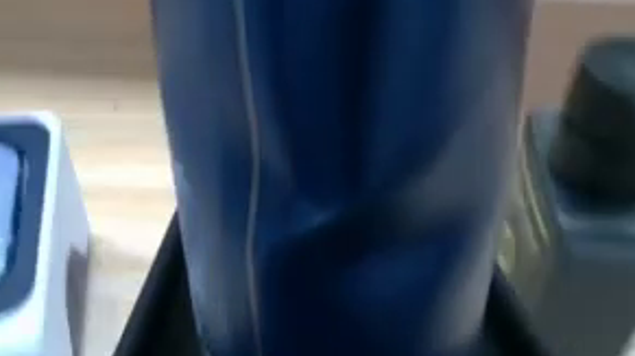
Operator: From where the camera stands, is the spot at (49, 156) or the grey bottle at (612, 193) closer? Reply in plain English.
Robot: Comparing how far the spot at (49, 156) and the grey bottle at (612, 193) are from the camera, the nearer is the grey bottle at (612, 193).
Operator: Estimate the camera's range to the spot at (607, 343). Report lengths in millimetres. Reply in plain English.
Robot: Seen from the camera, the spot at (607, 343) lies at a depth of 211 millimetres.
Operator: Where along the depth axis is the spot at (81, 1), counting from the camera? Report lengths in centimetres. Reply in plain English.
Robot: The camera sees the spot at (81, 1) at a depth of 48.4 centimetres.
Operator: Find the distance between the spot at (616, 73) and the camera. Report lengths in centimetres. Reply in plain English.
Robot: Along the camera's viewing axis, the spot at (616, 73) is 18.9 centimetres out.
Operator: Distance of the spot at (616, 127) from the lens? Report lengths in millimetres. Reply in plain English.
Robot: Measured from the camera, the spot at (616, 127) is 189 millimetres away.
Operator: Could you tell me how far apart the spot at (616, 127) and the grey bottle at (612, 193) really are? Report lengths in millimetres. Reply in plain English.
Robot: The 3D distance between the spot at (616, 127) and the grey bottle at (612, 193) comes to 19 millimetres.
